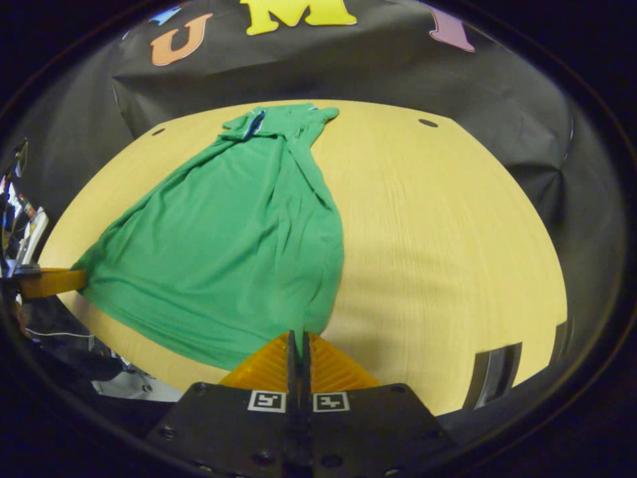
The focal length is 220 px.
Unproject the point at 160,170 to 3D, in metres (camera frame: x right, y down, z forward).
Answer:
(-0.294, -0.153, 0.301)

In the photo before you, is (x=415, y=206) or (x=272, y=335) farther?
(x=415, y=206)

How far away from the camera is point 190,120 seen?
499 millimetres

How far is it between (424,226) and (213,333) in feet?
0.78

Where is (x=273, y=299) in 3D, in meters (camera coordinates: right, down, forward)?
(-0.037, 0.056, 0.165)

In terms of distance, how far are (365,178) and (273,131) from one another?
0.20 meters

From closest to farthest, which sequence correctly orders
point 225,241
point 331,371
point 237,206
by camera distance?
1. point 331,371
2. point 225,241
3. point 237,206

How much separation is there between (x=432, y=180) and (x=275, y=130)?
28.0 centimetres

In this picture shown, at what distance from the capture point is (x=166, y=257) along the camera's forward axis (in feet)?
0.60

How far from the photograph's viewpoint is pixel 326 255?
190 mm

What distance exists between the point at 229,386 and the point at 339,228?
0.579 feet

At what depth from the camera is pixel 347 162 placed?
283mm

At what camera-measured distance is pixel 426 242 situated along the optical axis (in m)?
0.20

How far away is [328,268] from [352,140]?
271 millimetres

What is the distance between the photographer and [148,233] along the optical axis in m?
0.20

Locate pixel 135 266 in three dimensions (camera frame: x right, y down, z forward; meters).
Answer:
(-0.207, 0.034, 0.172)

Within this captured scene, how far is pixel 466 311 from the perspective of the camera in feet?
0.50

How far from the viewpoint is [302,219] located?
0.714ft

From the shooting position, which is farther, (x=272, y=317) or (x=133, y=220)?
(x=133, y=220)

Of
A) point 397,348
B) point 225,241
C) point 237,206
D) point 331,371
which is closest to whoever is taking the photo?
point 331,371

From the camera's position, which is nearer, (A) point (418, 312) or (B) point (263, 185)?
(A) point (418, 312)

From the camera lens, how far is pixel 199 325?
146 millimetres

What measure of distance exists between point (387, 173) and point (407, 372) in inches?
10.32
